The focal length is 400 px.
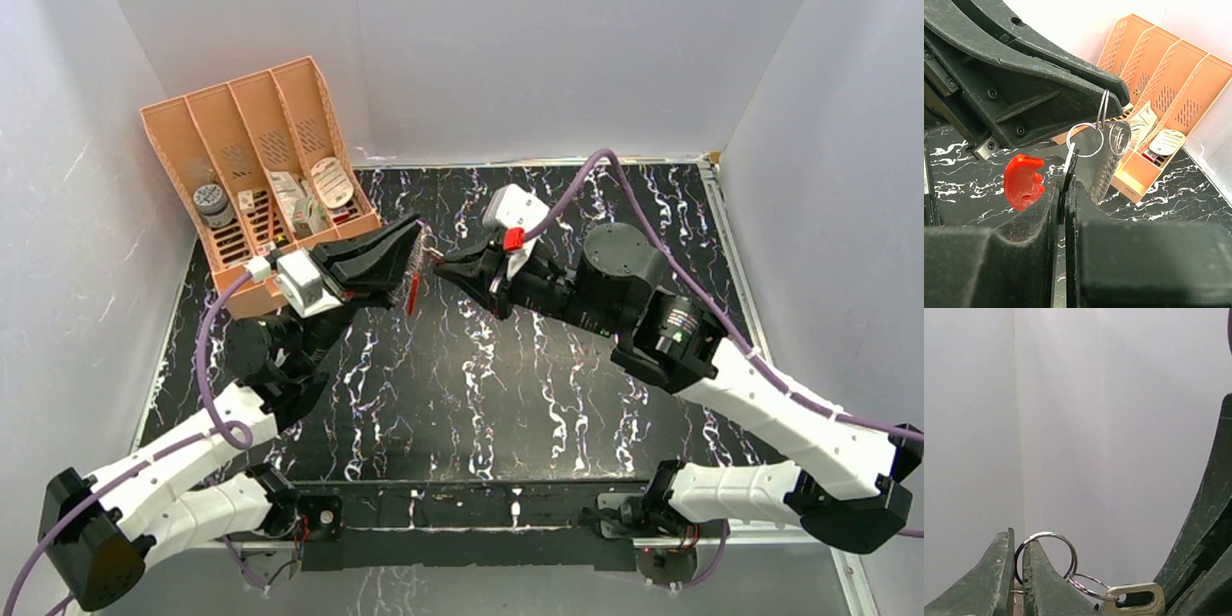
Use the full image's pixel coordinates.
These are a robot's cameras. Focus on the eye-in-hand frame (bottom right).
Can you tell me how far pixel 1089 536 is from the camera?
2.882ft

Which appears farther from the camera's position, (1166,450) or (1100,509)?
(1100,509)

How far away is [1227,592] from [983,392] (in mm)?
802

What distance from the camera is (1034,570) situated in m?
0.10

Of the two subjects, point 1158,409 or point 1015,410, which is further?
point 1015,410

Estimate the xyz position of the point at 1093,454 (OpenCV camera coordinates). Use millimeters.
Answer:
(30, -14, 843)

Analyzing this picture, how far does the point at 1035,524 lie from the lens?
3.162 ft

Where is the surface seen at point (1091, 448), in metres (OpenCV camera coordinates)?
(0.025, -0.026, 0.844)

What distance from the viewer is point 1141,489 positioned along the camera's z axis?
0.80m

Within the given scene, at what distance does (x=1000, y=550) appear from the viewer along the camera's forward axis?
0.395 feet

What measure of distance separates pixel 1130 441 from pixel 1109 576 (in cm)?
29.4

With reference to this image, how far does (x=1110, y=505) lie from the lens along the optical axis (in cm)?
83.8

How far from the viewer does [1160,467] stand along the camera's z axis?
2.524 feet

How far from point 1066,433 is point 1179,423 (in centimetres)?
24.0

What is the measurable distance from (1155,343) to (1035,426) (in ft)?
1.04

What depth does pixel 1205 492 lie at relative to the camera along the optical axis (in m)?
0.17
